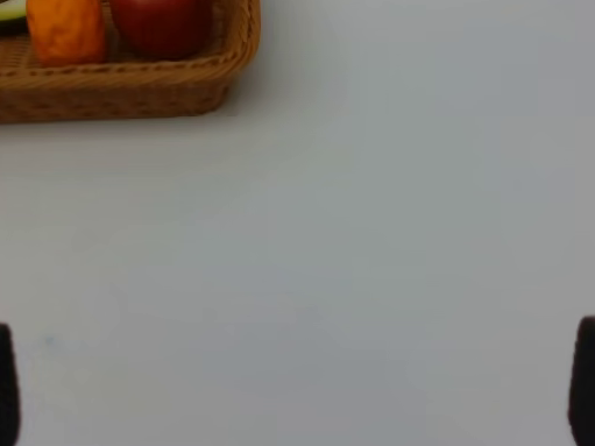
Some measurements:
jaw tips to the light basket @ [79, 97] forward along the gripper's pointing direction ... 403 mm
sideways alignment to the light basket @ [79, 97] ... 147 mm to the left
